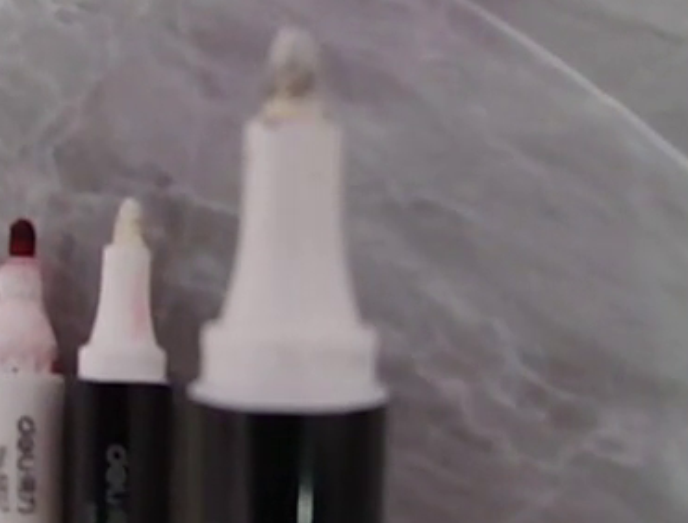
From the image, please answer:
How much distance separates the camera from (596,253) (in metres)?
0.101

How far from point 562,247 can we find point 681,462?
33mm

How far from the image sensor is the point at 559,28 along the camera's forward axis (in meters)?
0.108

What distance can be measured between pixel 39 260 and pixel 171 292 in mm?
26

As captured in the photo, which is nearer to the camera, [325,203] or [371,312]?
[325,203]

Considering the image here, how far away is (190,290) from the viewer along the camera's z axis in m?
0.115

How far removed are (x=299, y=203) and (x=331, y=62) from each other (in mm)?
67

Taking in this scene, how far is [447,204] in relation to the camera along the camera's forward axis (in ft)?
0.353

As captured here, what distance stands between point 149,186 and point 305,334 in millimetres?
76

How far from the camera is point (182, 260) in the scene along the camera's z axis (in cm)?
11.6

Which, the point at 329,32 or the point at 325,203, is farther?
the point at 329,32

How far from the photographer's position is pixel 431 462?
0.101m

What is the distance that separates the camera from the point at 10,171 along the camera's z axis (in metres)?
0.129

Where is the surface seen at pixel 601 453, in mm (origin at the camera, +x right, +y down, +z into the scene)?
(34, 24, 96)

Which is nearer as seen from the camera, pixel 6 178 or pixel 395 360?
pixel 395 360

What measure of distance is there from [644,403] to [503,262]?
0.088 feet

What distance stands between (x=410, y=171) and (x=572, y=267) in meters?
0.026

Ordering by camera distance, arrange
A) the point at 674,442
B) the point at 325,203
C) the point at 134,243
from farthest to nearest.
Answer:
the point at 134,243 > the point at 674,442 > the point at 325,203

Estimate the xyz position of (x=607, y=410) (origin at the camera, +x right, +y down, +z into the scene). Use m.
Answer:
(0.035, 0.019, 0.097)

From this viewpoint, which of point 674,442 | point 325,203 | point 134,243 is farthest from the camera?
point 134,243

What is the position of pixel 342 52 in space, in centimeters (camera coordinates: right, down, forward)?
(0.0, -3.2, 11.6)

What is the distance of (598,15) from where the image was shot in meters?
0.107

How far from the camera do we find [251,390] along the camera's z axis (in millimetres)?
50
